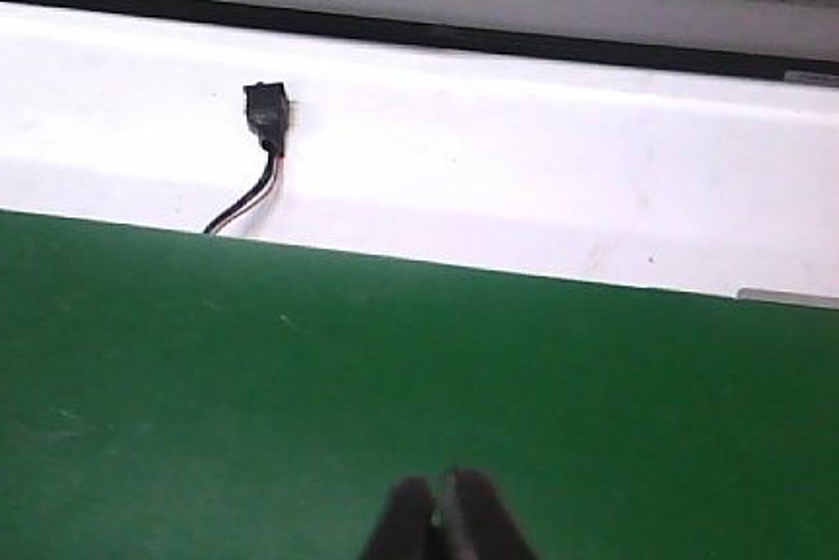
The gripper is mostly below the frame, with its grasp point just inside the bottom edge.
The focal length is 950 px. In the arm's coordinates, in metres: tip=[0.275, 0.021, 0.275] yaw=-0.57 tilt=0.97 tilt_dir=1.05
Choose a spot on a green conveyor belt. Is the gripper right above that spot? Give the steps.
Green conveyor belt: pixel (100, 422)
Spot straight below the gripper: below the image
Offset right in the image ≈ -0.139 m
Offset up in the image ≈ 0.114 m
Image right, in the arm's axes = (cos(yaw), sin(yaw)) = (cos(-0.57), sin(-0.57)) = (0.842, -0.540)
Image up, in the arm's axes = (-sin(yaw), cos(yaw)) = (0.540, 0.842)
Move = offset right × image right + offset up × image up = -0.139 × (0.842, -0.540) + 0.114 × (0.540, 0.842) = (-0.055, 0.171) m
Target = tip + move = (0.275, 0.021) + (-0.055, 0.171) = (0.220, 0.192) m
Distance to move = √((-0.055)² + 0.171²) = 0.180 m
Lined up (within 0.02 m)? 0.180 ≥ 0.02, so no
